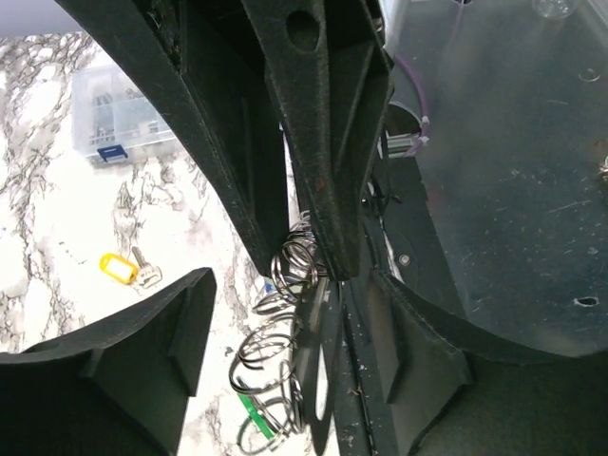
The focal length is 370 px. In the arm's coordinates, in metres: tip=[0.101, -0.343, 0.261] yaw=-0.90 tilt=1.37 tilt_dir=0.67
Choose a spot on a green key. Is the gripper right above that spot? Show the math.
Green key: at (255, 411)
Going straight down, the gripper lands at: (290, 279)
Offset right in the image ≈ -0.045 m
Offset up in the image ≈ -0.039 m
Image right, in the arm's axes = (cos(yaw), sin(yaw)) = (cos(-0.90), sin(-0.90)) = (0.622, -0.783)
Image up, in the arm's axes = (-sin(yaw), cos(yaw)) = (0.783, 0.622)
Move = offset right × image right + offset up × image up = -0.045 × (0.622, -0.783) + (-0.039) × (0.783, 0.622) = (-0.059, 0.011) m
New position = tip + move = (0.101, -0.343) + (-0.059, 0.011) = (0.042, -0.332) m
Distance to move = √((-0.059)² + 0.011²) = 0.060 m
Lined up (within 0.02 m)? 0.060 ≥ 0.02, so no
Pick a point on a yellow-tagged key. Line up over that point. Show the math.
Yellow-tagged key: at (124, 271)
Going straight down, the gripper lands at: (290, 279)
Offset right in the image ≈ -0.193 m
Offset up in the image ≈ 0.100 m
Image right, in the arm's axes = (cos(yaw), sin(yaw)) = (cos(-0.90), sin(-0.90)) = (0.622, -0.783)
Image up, in the arm's axes = (-sin(yaw), cos(yaw)) = (0.783, 0.622)
Move = offset right × image right + offset up × image up = -0.193 × (0.622, -0.783) + 0.100 × (0.783, 0.622) = (-0.042, 0.213) m
New position = tip + move = (0.101, -0.343) + (-0.042, 0.213) = (0.059, -0.130) m
Distance to move = √((-0.042)² + 0.213²) = 0.217 m
Already lined up (within 0.02 m)? 0.217 ≥ 0.02, so no
